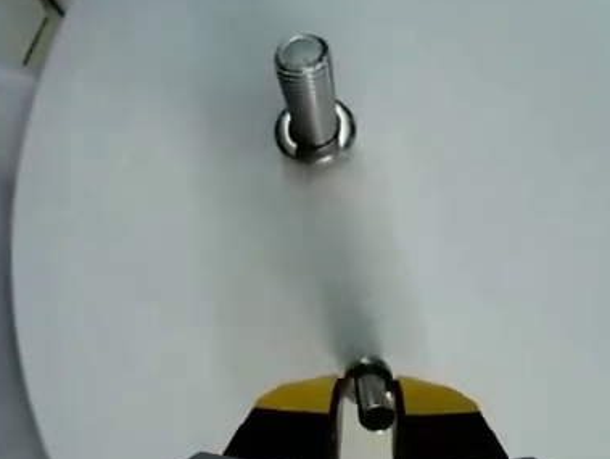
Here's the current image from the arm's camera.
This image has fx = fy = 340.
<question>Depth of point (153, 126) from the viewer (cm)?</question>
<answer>approximately 18.1cm</answer>
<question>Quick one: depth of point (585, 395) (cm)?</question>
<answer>approximately 11.2cm</answer>
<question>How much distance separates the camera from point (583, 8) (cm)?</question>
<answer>approximately 17.0cm</answer>
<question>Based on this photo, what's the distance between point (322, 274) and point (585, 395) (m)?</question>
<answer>approximately 0.146m</answer>
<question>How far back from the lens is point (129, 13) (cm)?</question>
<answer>approximately 22.2cm</answer>
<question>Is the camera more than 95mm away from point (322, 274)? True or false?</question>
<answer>true</answer>
